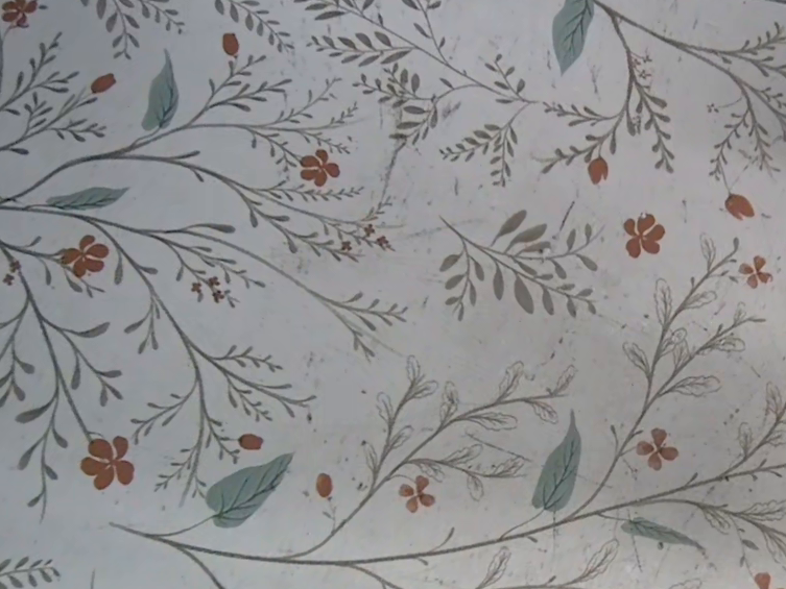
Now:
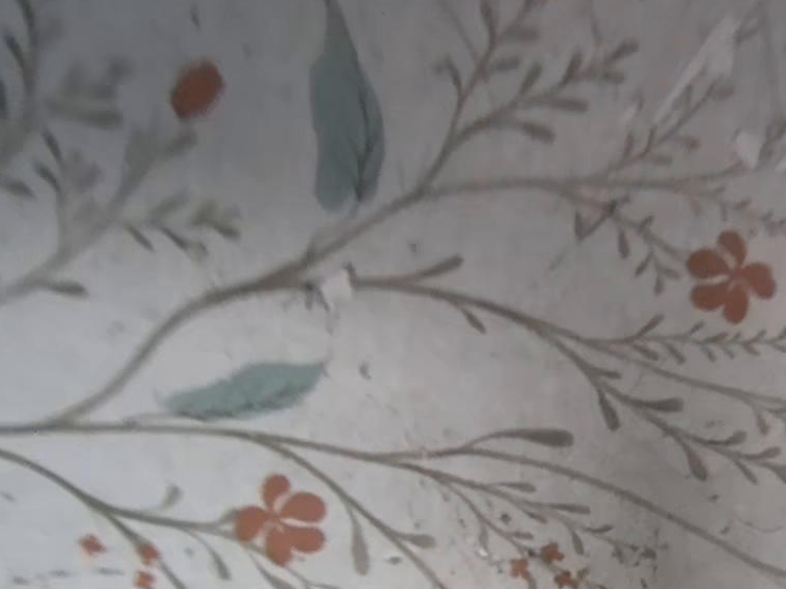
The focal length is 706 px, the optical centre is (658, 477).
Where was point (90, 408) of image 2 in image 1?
out of view
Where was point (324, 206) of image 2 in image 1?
out of view
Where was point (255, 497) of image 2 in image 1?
out of view
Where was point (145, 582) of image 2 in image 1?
out of view
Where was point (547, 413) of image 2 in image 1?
out of view
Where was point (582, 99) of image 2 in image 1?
out of view
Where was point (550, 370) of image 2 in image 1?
out of view
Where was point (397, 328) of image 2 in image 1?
out of view
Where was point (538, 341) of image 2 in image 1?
out of view
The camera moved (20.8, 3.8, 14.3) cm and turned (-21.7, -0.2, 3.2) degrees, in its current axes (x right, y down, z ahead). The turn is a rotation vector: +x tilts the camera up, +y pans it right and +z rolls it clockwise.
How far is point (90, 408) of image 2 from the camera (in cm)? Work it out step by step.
Same point in image 1: out of view, so can't triangulate
Depth: about 12.1 cm
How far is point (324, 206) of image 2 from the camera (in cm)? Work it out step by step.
Same point in image 1: out of view, so can't triangulate
Depth: about 11.7 cm
